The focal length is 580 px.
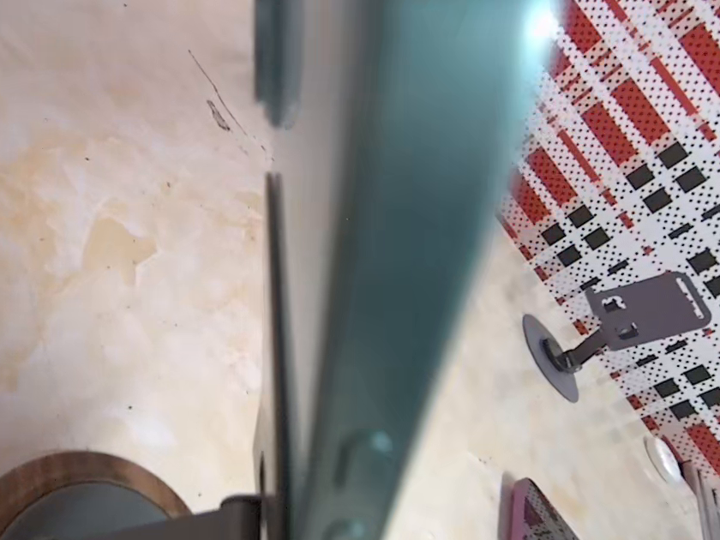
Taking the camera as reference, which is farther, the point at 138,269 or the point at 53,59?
the point at 53,59

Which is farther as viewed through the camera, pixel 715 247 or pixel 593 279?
pixel 593 279

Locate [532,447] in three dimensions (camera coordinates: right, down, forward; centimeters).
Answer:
(12.5, 12.7, 45.4)

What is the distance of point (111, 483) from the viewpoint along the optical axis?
17.3 cm

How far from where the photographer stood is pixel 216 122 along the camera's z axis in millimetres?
357

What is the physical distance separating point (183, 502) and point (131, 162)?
6.33 inches

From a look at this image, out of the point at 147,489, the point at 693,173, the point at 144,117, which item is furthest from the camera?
the point at 693,173

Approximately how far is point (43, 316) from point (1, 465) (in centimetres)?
5.5

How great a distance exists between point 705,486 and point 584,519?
38.3cm

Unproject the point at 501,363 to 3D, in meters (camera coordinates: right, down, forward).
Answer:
(0.111, 0.074, 0.499)

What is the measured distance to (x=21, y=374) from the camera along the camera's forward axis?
0.575ft

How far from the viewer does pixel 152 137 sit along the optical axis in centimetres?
29.9

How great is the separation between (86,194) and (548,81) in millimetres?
590

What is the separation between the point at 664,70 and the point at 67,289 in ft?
2.134

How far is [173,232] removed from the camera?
0.272 m

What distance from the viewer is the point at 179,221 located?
0.280 m

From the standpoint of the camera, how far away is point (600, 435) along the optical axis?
58.5 cm

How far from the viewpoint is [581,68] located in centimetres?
69.8

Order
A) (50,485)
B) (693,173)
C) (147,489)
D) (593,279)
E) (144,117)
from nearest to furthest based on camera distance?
(50,485), (147,489), (144,117), (693,173), (593,279)

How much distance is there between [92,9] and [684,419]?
751 mm

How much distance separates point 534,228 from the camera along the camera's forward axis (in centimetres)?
75.8

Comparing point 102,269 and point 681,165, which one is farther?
point 681,165

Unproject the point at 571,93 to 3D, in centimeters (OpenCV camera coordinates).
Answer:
(22.2, -17.7, 70.8)
